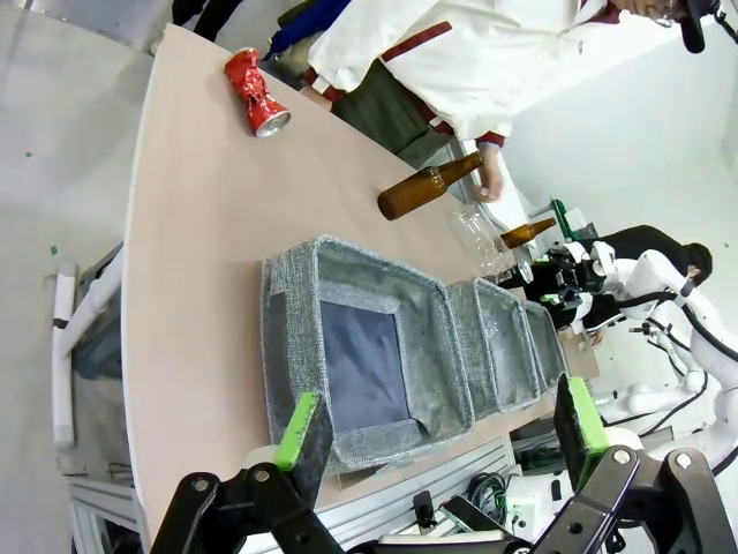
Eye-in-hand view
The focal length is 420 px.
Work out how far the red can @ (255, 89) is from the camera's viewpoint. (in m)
Around 0.49 m
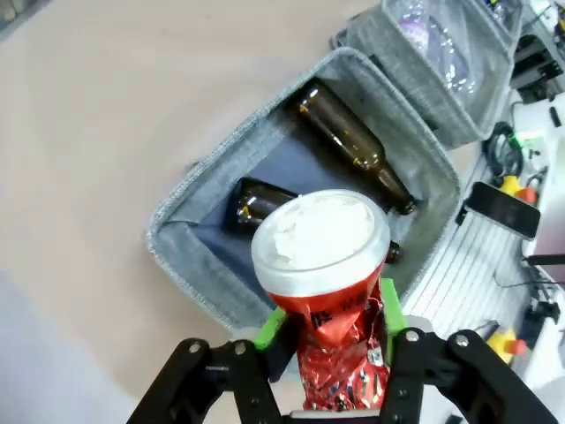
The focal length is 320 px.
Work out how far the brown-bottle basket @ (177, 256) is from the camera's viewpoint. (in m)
Around 0.25 m
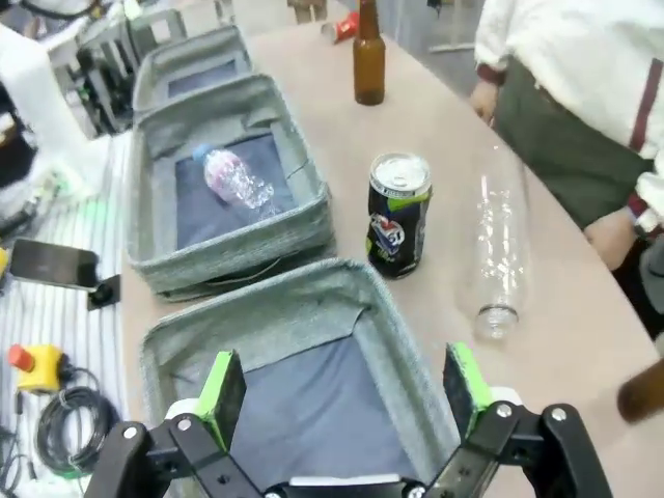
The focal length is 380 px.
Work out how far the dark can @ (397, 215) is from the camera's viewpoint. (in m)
Around 0.34 m
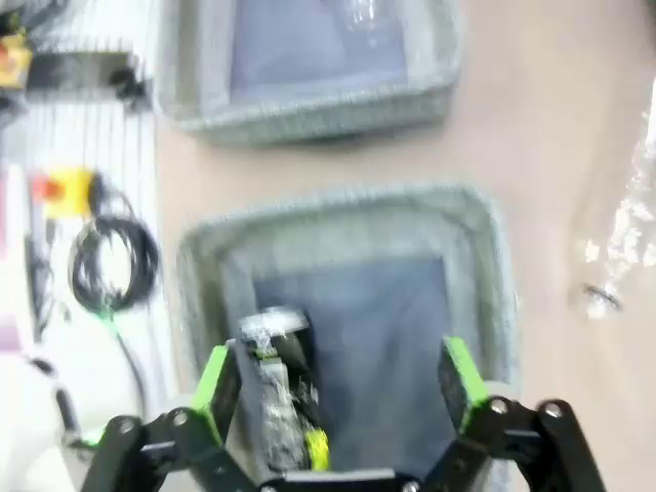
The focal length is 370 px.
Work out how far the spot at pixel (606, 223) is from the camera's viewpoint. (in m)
Around 0.28 m
